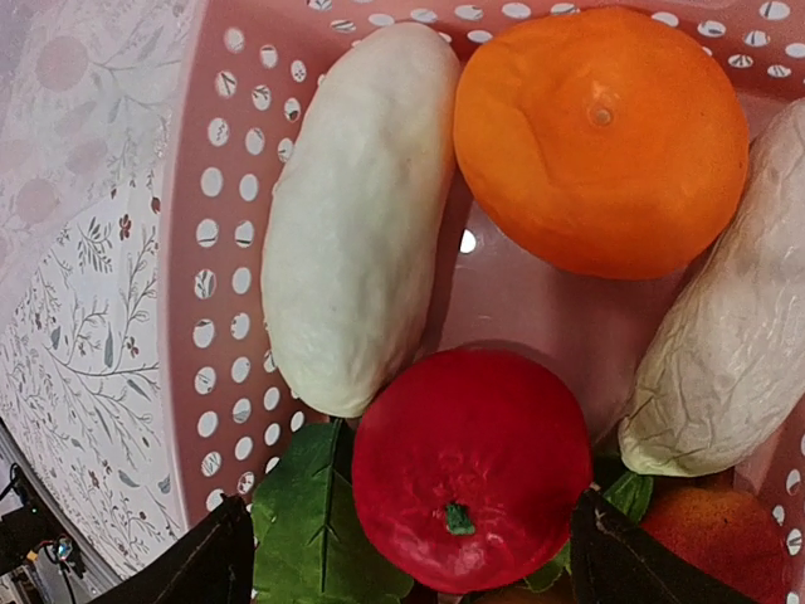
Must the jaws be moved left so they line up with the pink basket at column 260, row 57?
Yes
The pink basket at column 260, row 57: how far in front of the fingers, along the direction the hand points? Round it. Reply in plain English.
Still 0.07 m.
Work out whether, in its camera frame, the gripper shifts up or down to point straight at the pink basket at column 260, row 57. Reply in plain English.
The answer is up.
